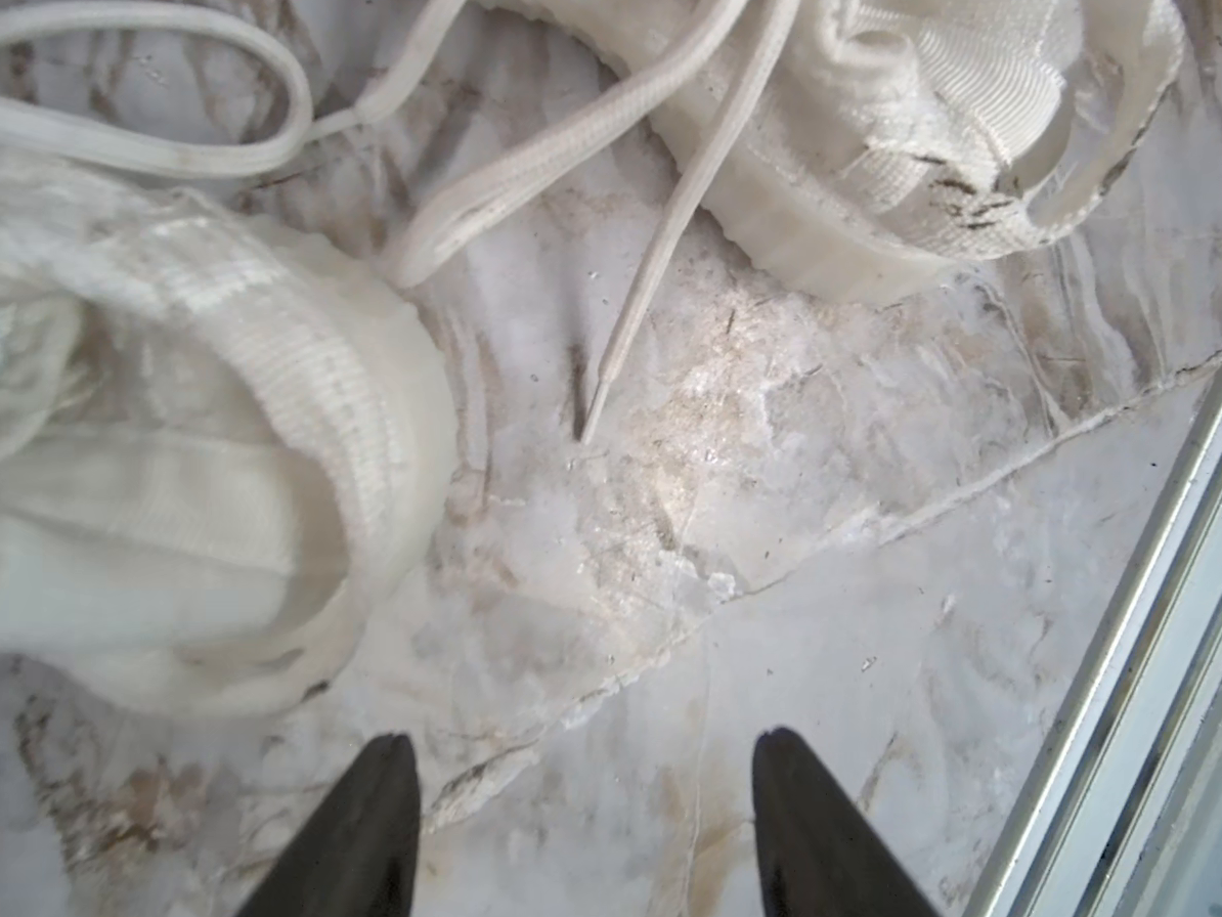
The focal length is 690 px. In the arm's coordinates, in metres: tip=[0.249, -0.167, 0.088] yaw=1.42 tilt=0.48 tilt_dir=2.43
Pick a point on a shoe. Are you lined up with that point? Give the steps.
Shoe: at (15, 404)
Spot straight below the gripper: (503, 572)
Gap right in the image ≈ -0.070 m
Gap up in the image ≈ 0.048 m
Image right, in the arm's axes = (cos(yaw), sin(yaw)) = (cos(1.42), sin(1.42)) = (0.150, 0.989)
Image up, in the arm's axes = (-sin(yaw), cos(yaw)) = (-0.989, 0.150)
Move = gap right × image right + gap up × image up = -0.070 × (0.150, 0.989) + 0.048 × (-0.989, 0.150) = (-0.058, -0.062) m
Target = tip + move = (0.249, -0.167) + (-0.058, -0.062) = (0.191, -0.229) m
Length of the move = √((-0.058)² + (-0.062)²) = 0.085 m
Lined up (within 0.02 m)? 0.085 ≥ 0.02, so no
